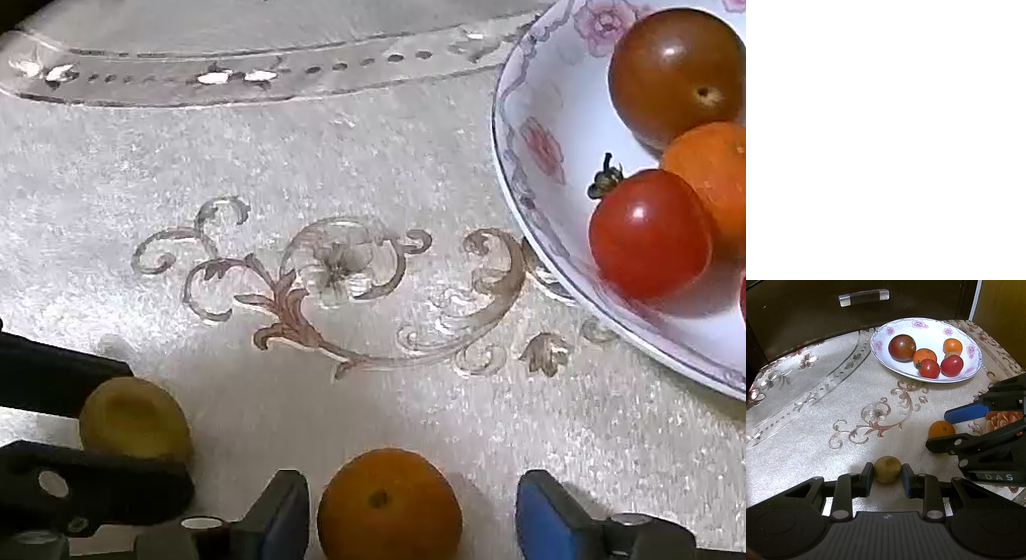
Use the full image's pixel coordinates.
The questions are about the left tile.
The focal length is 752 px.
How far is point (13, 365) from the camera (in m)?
0.160
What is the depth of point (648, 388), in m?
0.175
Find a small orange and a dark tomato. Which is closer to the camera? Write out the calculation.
Small orange: pixel (390, 534), depth ≈ 14.3 cm
Dark tomato: pixel (681, 78), depth ≈ 18.1 cm
Compare the depths: 14.3 < 18.1
Answer: small orange
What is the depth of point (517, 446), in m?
0.173
